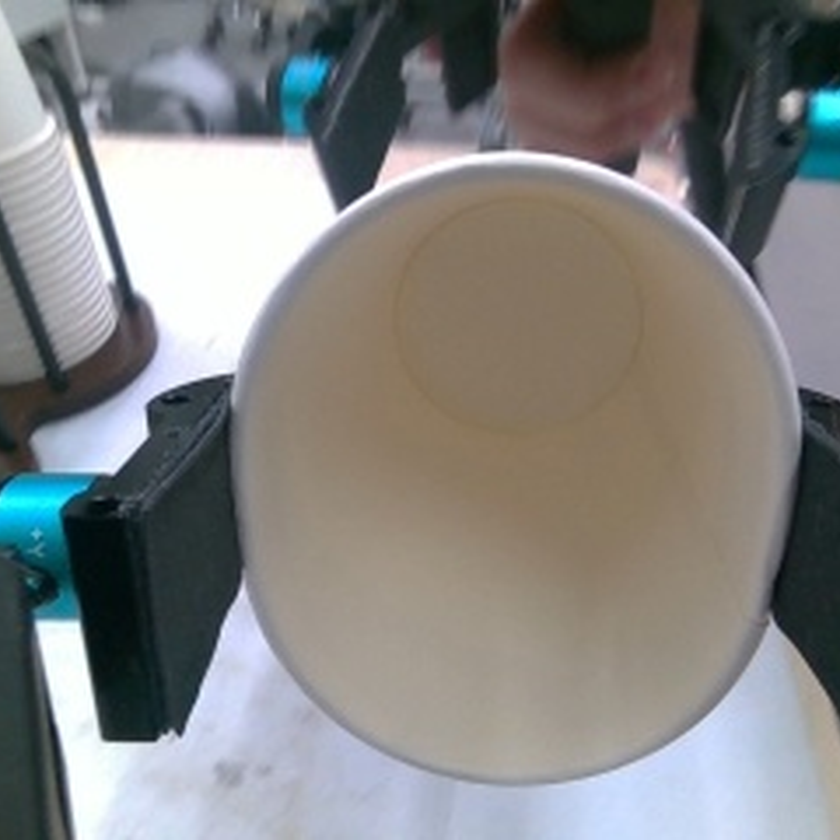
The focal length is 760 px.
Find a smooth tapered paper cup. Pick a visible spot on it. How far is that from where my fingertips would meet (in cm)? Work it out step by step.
Where the fingertips would meet: at (485, 470), depth: about 11.4 cm
Smooth tapered paper cup: at (519, 418), depth: about 15.0 cm
Ahead = object depth - fingertip depth = 15.0 - 11.4 = 3.6 cm
Right of the fingertips: about 1.0 cm
Down from the fingertips: about -0.8 cm
Distance = sqrt(ahead^2 + right^2 + down^2) = sqrt(3.6^2 + 1.0^2 + (-0.8)^2) = 3.8 cm
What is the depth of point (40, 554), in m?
0.080
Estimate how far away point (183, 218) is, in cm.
46.9
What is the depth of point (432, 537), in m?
0.121
